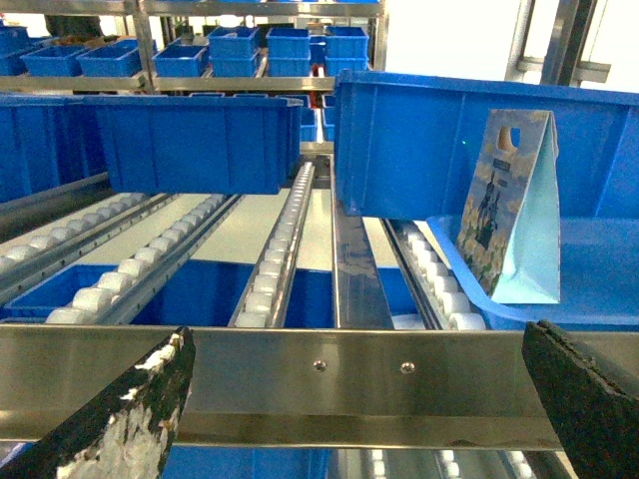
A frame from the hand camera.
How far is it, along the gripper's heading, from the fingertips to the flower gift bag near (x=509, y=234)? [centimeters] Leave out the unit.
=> 19.5
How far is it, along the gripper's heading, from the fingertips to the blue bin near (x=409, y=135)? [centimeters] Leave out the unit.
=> 39.3
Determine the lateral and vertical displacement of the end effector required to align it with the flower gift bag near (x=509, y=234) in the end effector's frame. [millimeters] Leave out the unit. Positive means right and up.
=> (+131, -78)
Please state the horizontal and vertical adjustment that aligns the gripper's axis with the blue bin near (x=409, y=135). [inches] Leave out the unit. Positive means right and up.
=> (+3.4, -2.2)
